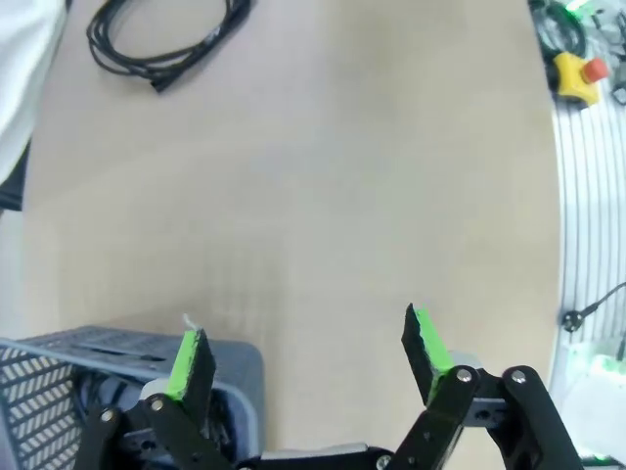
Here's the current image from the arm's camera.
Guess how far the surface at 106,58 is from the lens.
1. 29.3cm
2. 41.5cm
1. 29.3cm
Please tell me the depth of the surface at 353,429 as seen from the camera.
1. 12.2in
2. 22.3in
1. 12.2in
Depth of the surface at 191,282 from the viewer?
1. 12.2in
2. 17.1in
1. 12.2in
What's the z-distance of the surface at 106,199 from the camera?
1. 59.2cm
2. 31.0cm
2. 31.0cm
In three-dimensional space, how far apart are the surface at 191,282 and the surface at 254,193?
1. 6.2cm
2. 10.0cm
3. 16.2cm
2. 10.0cm
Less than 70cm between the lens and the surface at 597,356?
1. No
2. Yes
2. Yes
